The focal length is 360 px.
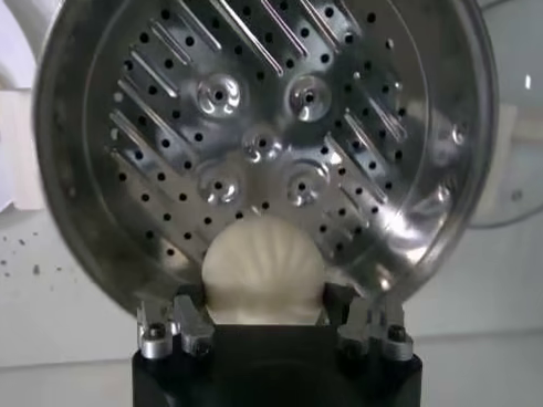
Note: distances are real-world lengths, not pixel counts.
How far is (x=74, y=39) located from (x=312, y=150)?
7.45 inches

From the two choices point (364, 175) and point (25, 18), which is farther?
point (25, 18)

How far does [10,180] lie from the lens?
23.2 cm

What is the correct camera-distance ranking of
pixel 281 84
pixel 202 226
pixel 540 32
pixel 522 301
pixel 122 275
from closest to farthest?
pixel 122 275, pixel 281 84, pixel 202 226, pixel 540 32, pixel 522 301

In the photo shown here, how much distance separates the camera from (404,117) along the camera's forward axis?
31.3 centimetres

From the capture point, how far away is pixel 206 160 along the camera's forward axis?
297 millimetres

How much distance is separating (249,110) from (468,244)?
1.369 feet

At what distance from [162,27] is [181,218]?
0.15 m

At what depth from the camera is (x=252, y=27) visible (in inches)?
10.58

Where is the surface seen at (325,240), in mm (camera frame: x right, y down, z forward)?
(49, 34, 335)

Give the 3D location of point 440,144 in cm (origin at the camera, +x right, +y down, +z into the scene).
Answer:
(13.5, -4.7, 30.0)

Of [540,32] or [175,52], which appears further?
[540,32]

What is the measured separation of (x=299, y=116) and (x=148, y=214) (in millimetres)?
150

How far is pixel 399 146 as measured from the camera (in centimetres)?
32.0

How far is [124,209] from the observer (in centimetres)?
29.8

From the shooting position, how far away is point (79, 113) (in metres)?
0.26

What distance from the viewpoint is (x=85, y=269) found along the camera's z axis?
0.24 m

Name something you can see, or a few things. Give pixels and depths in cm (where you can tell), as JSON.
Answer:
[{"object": "perforated tray", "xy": [265, 133], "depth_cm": 29.6}, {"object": "baozi", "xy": [263, 273]}]
